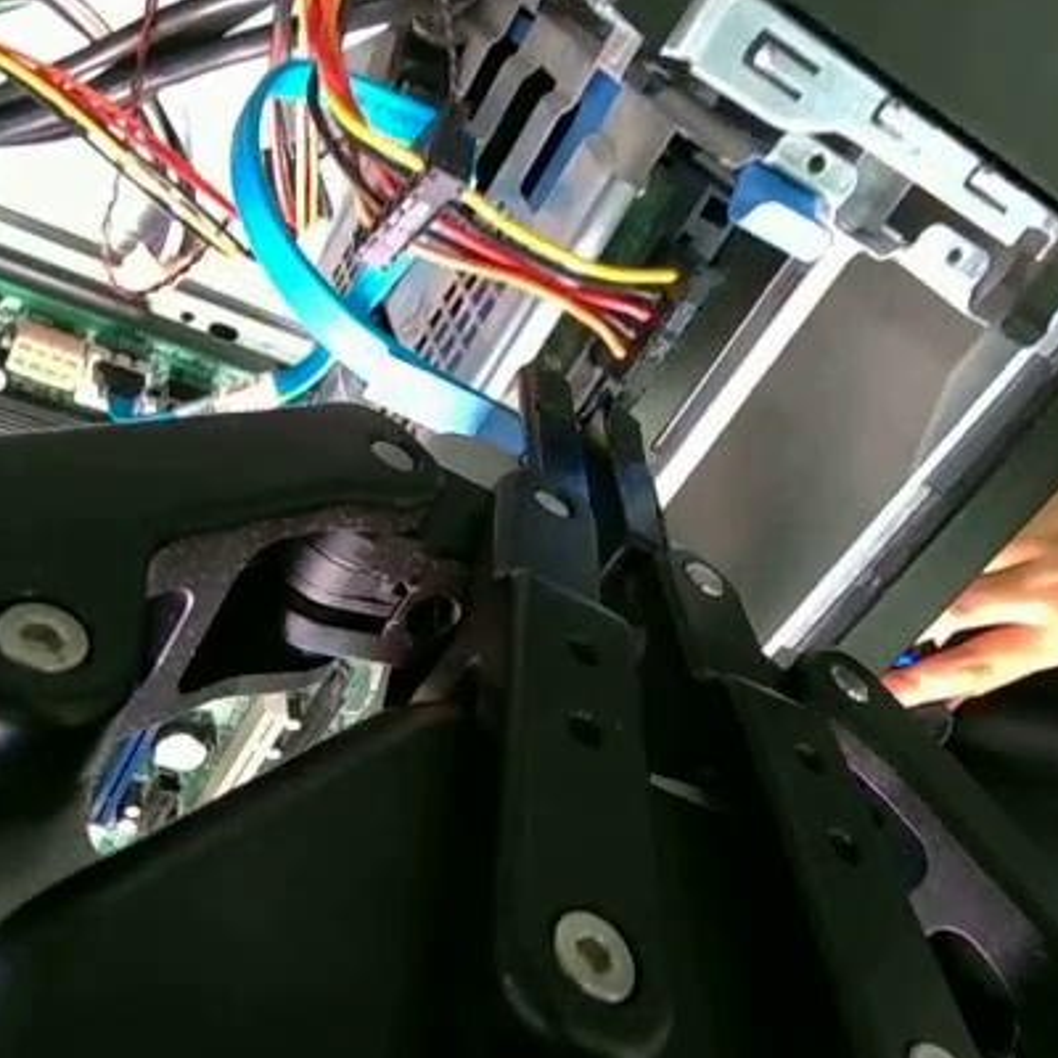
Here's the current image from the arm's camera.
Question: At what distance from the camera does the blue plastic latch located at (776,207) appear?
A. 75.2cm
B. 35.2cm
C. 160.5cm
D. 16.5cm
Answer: D

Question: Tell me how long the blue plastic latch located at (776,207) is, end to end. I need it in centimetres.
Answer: 1.8cm

